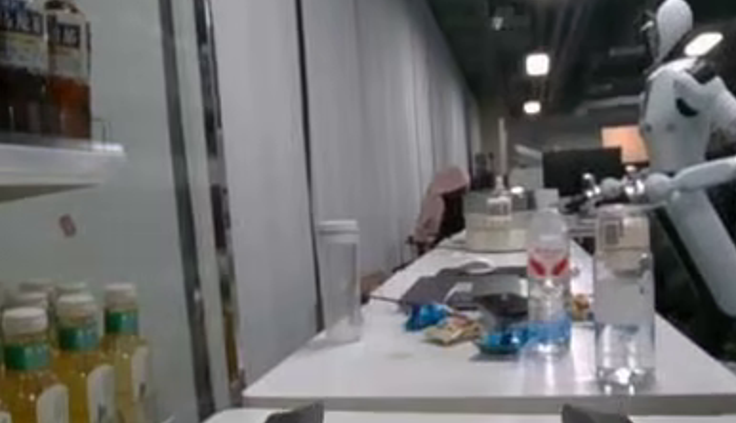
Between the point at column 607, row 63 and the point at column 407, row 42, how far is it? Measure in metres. 2.22 m
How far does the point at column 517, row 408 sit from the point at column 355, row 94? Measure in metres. 3.64 m
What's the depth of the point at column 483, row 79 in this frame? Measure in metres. 7.17 m
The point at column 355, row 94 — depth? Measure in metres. 4.18 m
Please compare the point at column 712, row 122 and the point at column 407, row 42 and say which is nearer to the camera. the point at column 712, row 122
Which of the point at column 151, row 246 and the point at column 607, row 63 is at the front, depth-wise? the point at column 151, row 246
